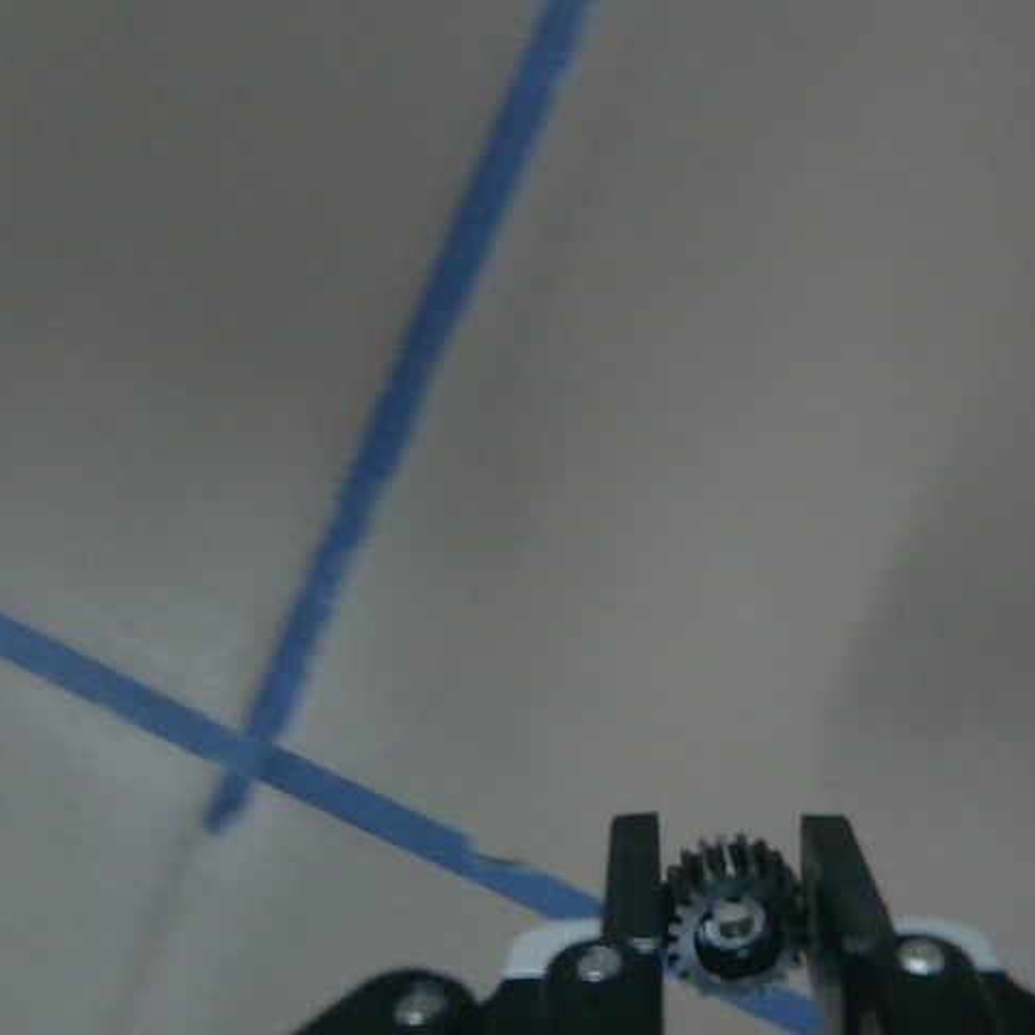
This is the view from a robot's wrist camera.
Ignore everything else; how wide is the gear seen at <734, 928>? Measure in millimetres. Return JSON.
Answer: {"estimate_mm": 17}
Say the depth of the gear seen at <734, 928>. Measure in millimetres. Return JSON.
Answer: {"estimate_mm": 135}
